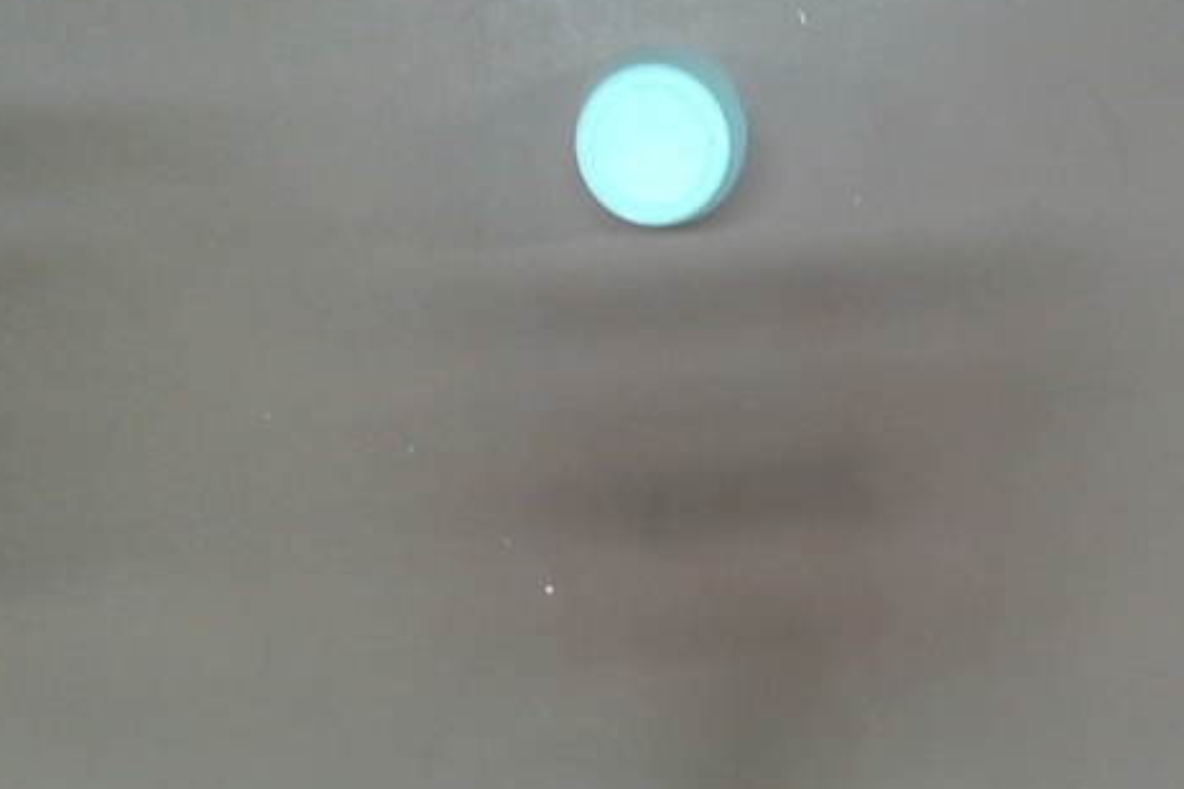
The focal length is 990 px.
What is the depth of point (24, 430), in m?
0.48
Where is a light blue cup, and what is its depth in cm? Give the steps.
Location: (664, 121)
Endpoints: (662, 52), (662, 225)
Span in pixels = 225 − 52 = 173 px
Physical span ≈ 6.1 cm
Distance = focal length × physical span / span in pixels = 990 × 6.1 / 173 = 34.9 cm
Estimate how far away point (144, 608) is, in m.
0.52
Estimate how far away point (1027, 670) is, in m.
0.54
